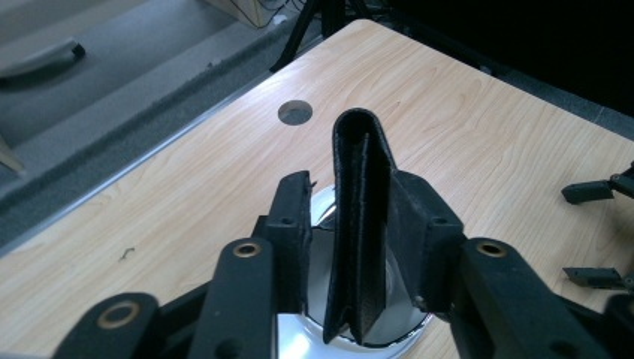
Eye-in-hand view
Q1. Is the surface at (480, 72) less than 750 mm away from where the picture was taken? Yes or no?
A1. yes

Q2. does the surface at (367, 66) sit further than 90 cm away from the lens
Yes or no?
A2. no

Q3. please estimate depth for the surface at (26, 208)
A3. 110.0 cm

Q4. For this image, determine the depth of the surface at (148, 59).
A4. 150.3 cm

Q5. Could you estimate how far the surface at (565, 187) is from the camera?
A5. 35.8 cm

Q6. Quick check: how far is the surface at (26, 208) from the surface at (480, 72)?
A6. 140.9 cm

